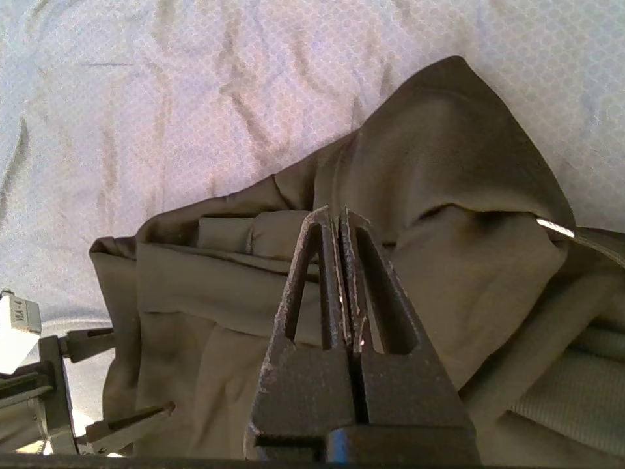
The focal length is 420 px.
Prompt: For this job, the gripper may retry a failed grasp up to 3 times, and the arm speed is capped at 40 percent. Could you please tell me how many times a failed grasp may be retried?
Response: Up to 3 times

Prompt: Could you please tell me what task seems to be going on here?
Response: A robot seems to be handling or folding a piece of clothing.

Prompt: camera to the garment at (467, 261) distance pls
Response: 19.9 cm.

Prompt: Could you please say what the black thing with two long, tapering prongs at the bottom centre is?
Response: A robot gripper

Prompt: Is the separation between point (175, 449) and the camera under 18 cm?
Response: No.

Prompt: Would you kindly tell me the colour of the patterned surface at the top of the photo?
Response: The patterned surface is a pale grey or whitish colour.

